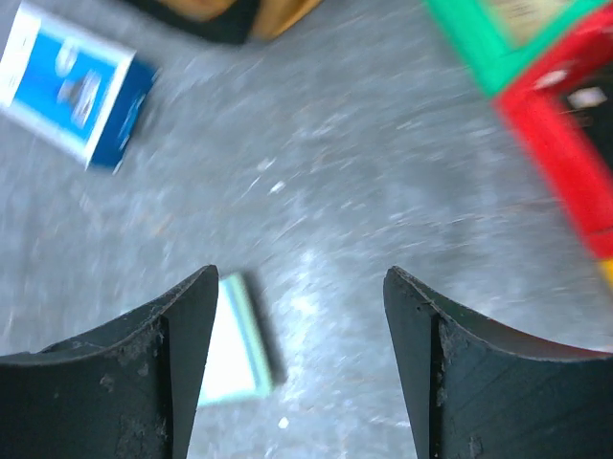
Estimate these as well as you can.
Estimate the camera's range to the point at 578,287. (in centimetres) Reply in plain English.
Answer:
The camera sees the point at 578,287 at a depth of 25.1 centimetres.
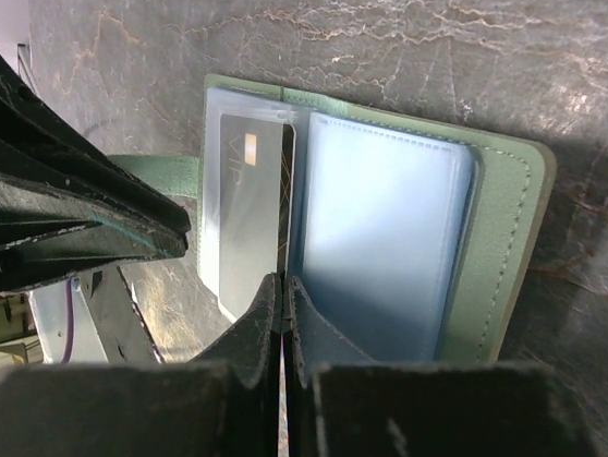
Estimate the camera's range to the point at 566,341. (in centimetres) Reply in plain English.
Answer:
The camera sees the point at 566,341 at a depth of 9.7 centimetres.
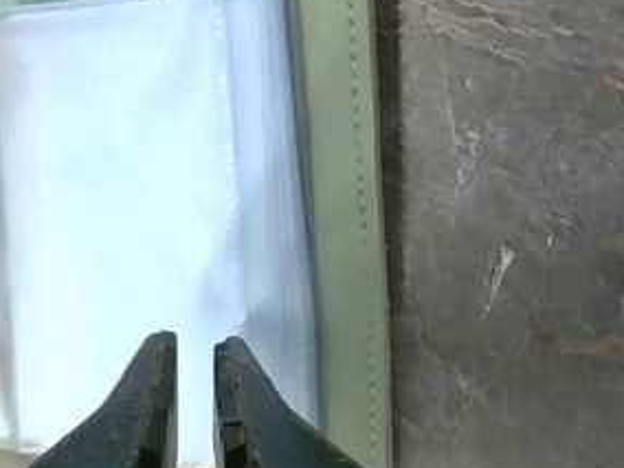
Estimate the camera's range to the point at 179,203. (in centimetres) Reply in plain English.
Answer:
The camera sees the point at 179,203 at a depth of 16.5 centimetres.
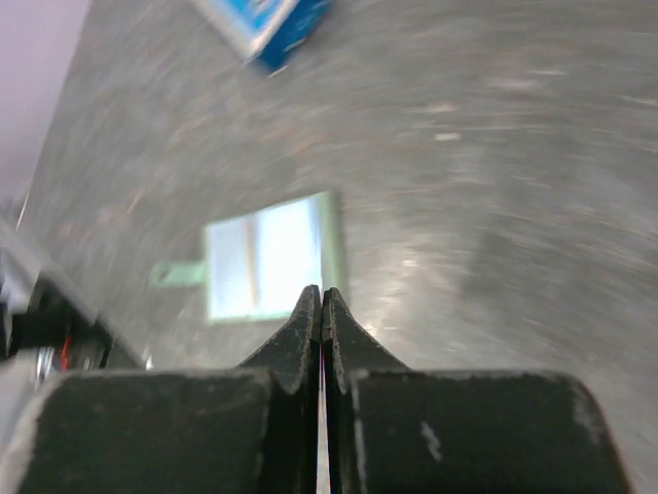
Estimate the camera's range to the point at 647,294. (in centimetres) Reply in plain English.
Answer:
The camera sees the point at 647,294 at a depth of 23.6 centimetres.
